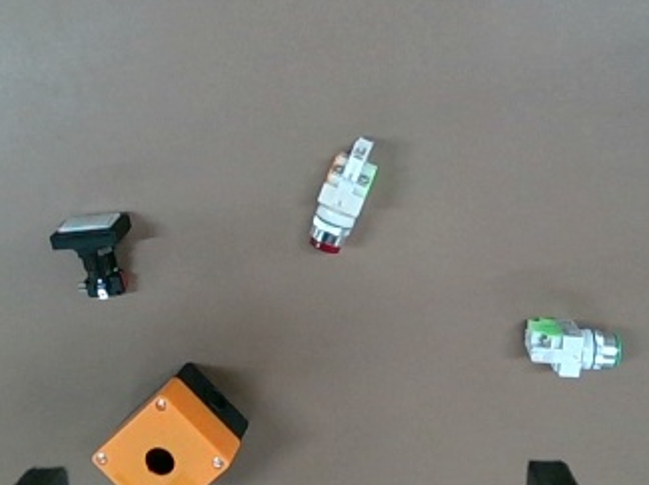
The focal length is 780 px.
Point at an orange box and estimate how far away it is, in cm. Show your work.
Position in the image: (168, 446)
Edge pixels: (137, 409), (209, 484)
Size in the image = sqrt((209 - 137)**2 + (484 - 409)**2) = 104 px
True size ~ 7.4 cm
Distance from the camera = focal length * true size / size in the image = 780 * 7.4 / 104 = 55.5 cm
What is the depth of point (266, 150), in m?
0.57
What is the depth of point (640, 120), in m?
0.54
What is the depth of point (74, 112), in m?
0.58
